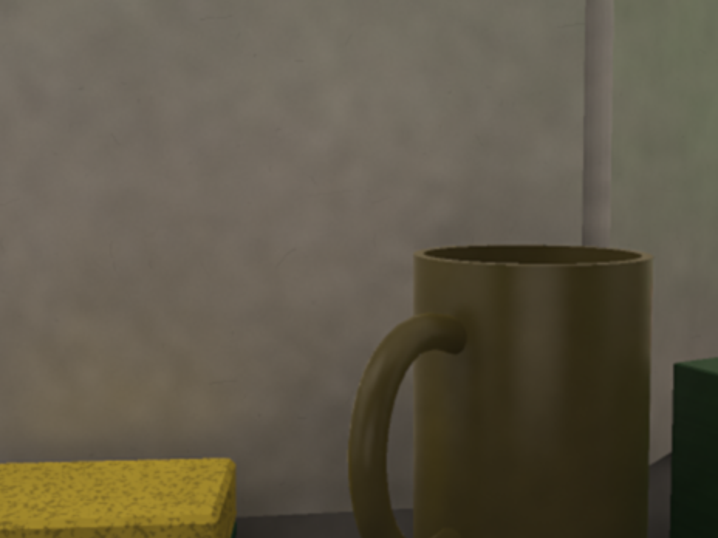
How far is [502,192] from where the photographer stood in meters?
0.332

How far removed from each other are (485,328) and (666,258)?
180 millimetres

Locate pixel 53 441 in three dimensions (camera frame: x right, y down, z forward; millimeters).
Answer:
(-112, 63, 325)

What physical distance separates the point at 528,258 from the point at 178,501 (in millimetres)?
137

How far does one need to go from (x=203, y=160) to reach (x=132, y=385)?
87 mm

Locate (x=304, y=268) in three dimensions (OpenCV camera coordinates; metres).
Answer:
(-0.020, 0.000, 0.328)

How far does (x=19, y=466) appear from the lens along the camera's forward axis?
0.309 metres

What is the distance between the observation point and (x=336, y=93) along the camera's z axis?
0.322 metres

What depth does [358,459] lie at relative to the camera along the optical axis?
216 millimetres

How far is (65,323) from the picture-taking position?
321 mm

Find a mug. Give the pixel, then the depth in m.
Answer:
[517, 444], 0.232 m

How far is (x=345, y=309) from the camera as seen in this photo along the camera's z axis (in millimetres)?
331

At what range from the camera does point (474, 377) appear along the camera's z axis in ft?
0.771

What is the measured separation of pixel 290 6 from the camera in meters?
0.317
